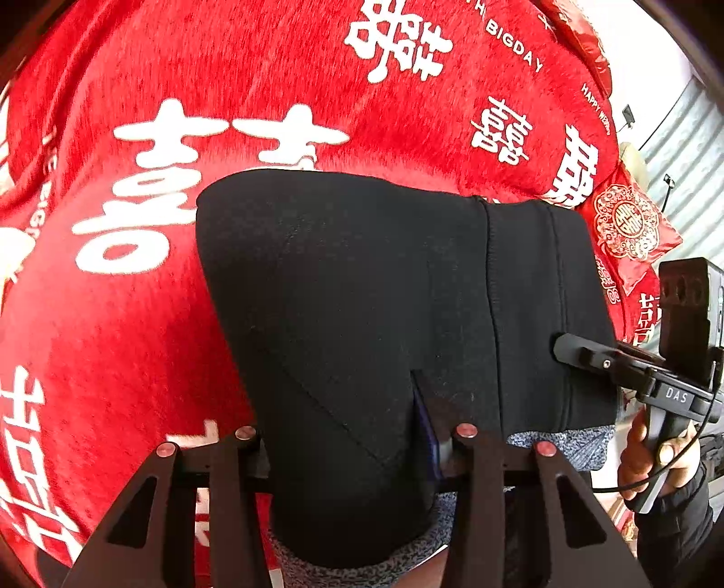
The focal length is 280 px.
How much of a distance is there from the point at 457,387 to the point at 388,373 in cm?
5.3

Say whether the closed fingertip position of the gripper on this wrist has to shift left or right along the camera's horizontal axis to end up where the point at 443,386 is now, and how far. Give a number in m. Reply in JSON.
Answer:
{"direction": "right", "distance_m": 0.045}

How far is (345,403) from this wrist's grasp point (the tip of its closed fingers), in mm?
35

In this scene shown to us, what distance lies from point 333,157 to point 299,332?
377mm

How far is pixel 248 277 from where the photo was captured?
106 mm

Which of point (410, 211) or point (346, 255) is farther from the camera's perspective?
point (410, 211)

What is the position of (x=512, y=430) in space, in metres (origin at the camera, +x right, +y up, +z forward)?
(0.091, -0.071, 0.132)

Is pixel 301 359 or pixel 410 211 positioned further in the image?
pixel 410 211

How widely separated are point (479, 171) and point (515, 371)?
0.562 m

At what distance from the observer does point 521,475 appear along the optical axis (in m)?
0.062

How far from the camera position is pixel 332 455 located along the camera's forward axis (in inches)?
3.35

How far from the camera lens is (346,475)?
0.085 metres

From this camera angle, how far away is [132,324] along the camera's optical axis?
17.4cm

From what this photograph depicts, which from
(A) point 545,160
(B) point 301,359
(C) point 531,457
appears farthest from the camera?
(A) point 545,160

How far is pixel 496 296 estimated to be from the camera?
156 mm

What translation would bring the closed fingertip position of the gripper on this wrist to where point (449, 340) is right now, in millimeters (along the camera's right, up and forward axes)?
(51, 17, 13)

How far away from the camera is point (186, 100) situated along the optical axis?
0.248 metres

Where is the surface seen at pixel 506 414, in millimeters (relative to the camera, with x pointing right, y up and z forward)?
(87, -62, 136)

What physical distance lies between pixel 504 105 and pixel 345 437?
689 millimetres

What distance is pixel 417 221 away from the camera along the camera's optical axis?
0.158 metres

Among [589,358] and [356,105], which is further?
[356,105]

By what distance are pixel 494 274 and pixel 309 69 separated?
36.9 centimetres

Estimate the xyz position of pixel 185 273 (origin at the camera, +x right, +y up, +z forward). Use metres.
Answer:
(-0.151, 0.030, 0.214)

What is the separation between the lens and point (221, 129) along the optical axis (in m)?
0.303

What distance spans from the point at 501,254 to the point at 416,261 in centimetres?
6.5

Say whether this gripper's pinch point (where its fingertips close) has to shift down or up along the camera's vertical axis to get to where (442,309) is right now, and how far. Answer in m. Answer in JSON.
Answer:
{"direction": "up", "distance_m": 0.034}

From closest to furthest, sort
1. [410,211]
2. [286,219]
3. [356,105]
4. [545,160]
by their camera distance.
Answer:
1. [286,219]
2. [410,211]
3. [356,105]
4. [545,160]
